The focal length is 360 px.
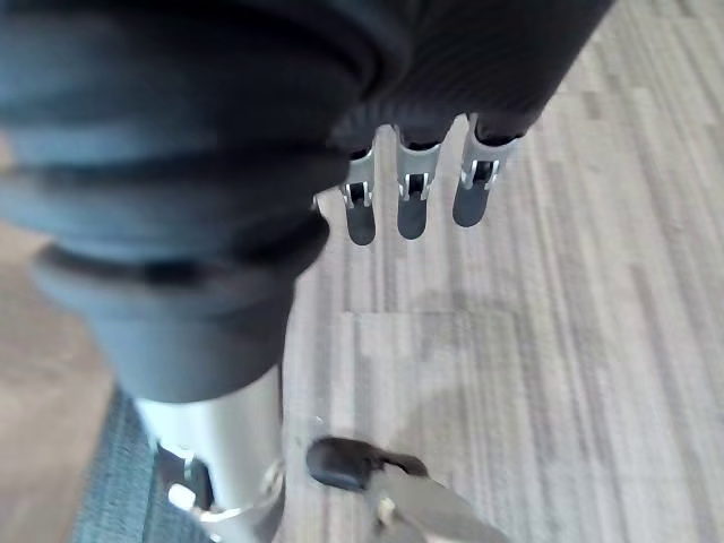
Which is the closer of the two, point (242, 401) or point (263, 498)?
point (242, 401)

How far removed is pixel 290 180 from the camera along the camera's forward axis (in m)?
0.063

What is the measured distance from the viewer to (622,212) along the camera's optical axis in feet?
2.106

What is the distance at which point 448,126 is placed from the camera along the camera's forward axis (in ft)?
0.455

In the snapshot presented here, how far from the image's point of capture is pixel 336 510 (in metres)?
0.532

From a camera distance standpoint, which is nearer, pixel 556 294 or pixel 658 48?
pixel 556 294

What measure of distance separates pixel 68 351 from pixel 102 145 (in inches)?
12.40

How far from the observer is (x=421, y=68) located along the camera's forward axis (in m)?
0.070

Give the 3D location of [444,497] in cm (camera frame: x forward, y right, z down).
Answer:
(36.0, 9.9, 20.9)

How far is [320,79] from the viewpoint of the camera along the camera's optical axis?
59 millimetres

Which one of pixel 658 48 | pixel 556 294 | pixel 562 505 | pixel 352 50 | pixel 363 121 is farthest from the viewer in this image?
pixel 658 48

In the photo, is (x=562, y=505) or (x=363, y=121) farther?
(x=562, y=505)

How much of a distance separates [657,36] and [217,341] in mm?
1146

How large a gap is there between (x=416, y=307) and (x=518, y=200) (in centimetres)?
28.4

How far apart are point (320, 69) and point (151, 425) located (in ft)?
0.261

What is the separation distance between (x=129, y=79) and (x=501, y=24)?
62 mm

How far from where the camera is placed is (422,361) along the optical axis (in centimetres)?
58.8

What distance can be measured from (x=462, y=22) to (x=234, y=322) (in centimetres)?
6.7

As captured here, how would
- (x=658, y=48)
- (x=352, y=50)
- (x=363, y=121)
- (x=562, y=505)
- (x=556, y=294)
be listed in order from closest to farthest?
(x=352, y=50) → (x=363, y=121) → (x=562, y=505) → (x=556, y=294) → (x=658, y=48)

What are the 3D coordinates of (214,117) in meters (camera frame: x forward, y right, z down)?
(0.052, -0.019, -0.025)

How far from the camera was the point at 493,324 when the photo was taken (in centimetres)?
59.9

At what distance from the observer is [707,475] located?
502 millimetres

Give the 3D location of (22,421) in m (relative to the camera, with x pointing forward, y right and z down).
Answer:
(0.255, -0.232, 0.095)
